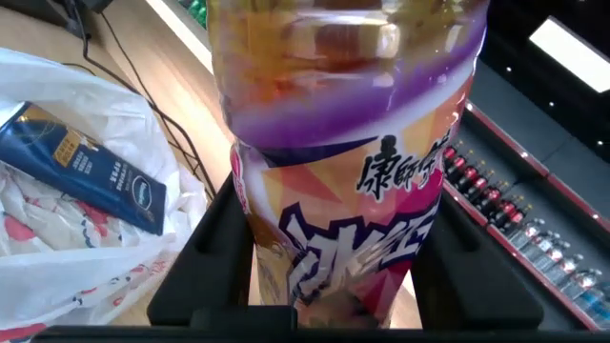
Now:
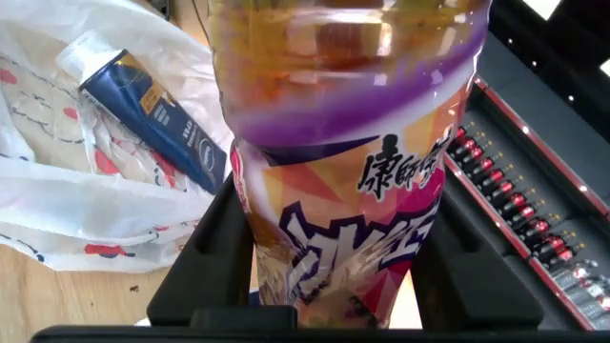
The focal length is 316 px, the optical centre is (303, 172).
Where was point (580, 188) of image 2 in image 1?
[522, 154]
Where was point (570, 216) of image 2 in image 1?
[517, 181]
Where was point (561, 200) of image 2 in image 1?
[509, 168]
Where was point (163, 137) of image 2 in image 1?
[87, 186]
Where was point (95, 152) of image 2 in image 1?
[5, 221]
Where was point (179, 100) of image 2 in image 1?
[103, 141]
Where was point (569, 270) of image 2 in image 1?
[522, 230]
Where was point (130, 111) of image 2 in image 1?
[43, 167]
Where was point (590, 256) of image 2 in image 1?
[538, 215]
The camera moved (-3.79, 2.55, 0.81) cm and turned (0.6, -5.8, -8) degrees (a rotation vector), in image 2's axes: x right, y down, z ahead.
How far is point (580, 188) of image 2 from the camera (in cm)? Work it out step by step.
In image 1: (522, 154)
Lens distortion: small
Without the rotation = (522, 154) rotated by (-0.6, 5.8, 8) degrees = (573, 191)
Shift in x = 573 - 580 = -7 px, too small to triangulate
Estimated depth ~ 195.5 cm
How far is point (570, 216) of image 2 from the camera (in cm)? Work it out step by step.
In image 1: (517, 181)
Lens distortion: small
Without the rotation = (517, 181) rotated by (-0.6, 5.8, 8) degrees = (563, 220)
Shift in x = 563 - 570 = -7 px, too small to triangulate
Estimated depth ~ 205.3 cm
